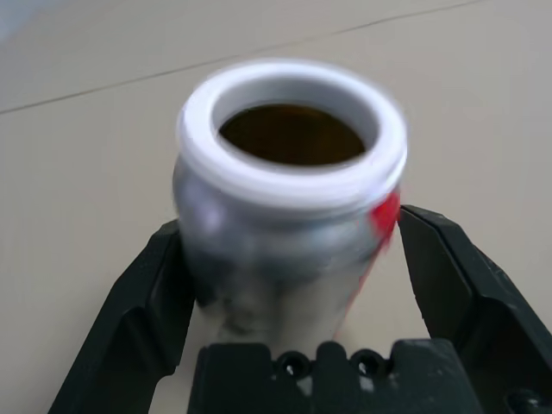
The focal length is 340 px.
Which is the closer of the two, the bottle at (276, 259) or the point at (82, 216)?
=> That would be the bottle at (276, 259).
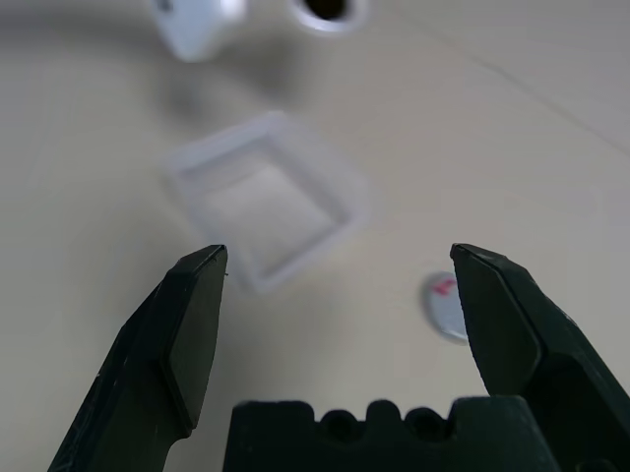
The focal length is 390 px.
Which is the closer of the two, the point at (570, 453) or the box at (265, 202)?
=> That would be the point at (570, 453).
